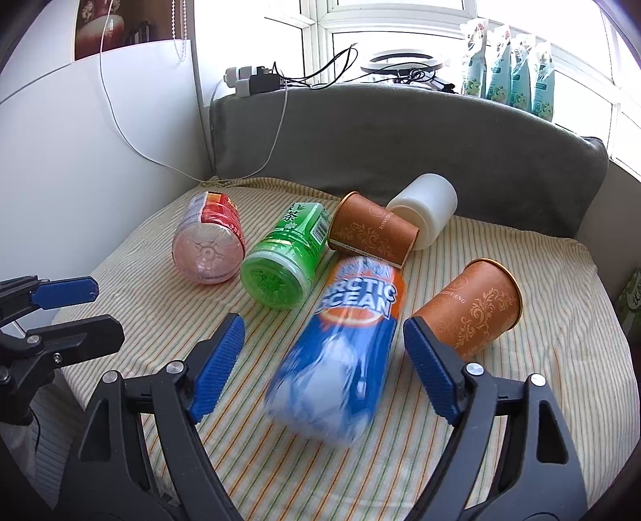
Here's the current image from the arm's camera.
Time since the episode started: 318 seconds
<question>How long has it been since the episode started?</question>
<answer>It has been 318 seconds since the episode started.</answer>
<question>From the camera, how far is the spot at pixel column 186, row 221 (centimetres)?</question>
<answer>22.6</answer>
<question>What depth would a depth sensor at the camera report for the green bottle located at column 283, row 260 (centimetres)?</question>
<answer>20.0</answer>
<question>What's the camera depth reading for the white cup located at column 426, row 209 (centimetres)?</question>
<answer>25.1</answer>
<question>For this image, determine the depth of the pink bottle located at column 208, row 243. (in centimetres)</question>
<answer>23.5</answer>
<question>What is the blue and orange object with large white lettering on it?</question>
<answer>A plastic-wrapped package</answer>
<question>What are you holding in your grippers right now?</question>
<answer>Nothing</answer>
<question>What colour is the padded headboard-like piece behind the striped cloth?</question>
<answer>It is dark grey.</answer>
